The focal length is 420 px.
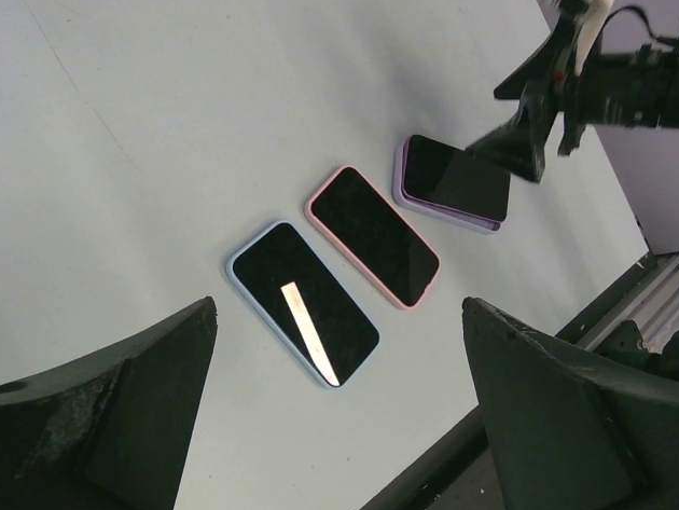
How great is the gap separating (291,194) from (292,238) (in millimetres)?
46

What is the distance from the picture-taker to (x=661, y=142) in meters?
0.652

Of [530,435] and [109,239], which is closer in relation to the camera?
[530,435]

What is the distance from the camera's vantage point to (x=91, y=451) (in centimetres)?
7.7

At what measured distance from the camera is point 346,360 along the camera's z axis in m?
0.380

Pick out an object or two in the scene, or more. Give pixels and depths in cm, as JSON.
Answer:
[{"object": "purple phone case", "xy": [400, 169], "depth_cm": 45.4}]

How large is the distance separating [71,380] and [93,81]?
0.337 meters

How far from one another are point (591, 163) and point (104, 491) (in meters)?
0.728

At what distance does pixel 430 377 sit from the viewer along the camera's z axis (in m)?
0.429

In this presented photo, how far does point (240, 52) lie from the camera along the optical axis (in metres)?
0.403

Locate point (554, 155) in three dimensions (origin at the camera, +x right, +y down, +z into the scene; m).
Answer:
(0.308, -0.142, 0.599)

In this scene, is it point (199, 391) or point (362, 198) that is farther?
point (362, 198)

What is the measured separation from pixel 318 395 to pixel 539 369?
1.000 feet

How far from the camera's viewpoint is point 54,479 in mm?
68

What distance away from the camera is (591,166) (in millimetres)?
636

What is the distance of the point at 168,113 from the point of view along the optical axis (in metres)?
0.360

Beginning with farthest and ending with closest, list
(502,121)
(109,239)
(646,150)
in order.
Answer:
(646,150), (502,121), (109,239)

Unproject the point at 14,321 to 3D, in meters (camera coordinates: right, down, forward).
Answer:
(-0.220, 0.045, 0.283)
